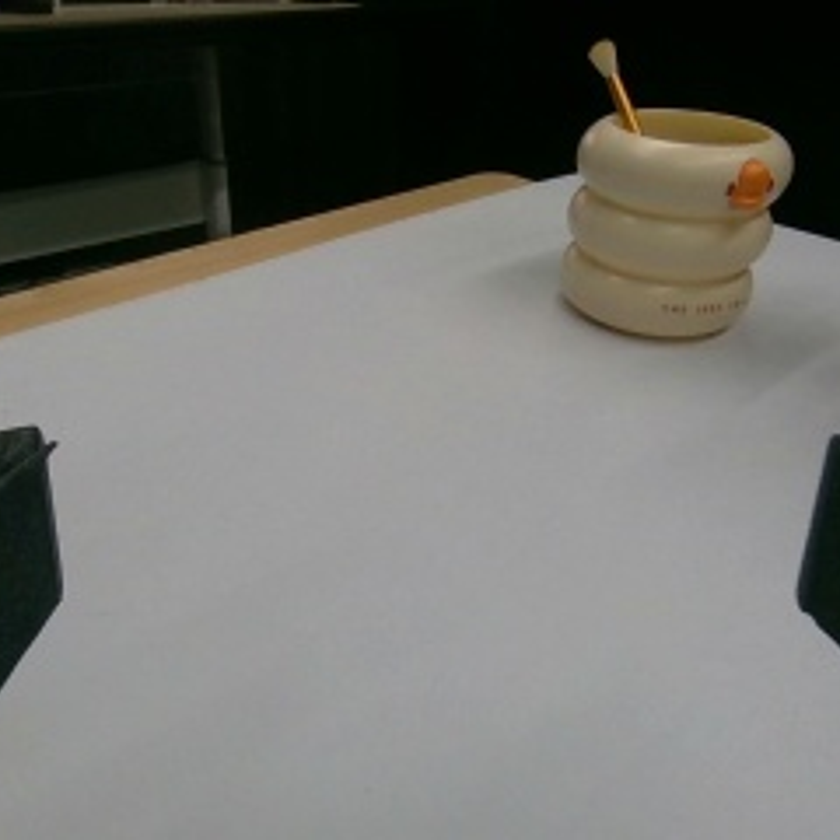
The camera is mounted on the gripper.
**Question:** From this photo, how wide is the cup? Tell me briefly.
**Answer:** I'd say 0.099 meters.

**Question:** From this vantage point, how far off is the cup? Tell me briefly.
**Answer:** Looks like 0.367 meters.

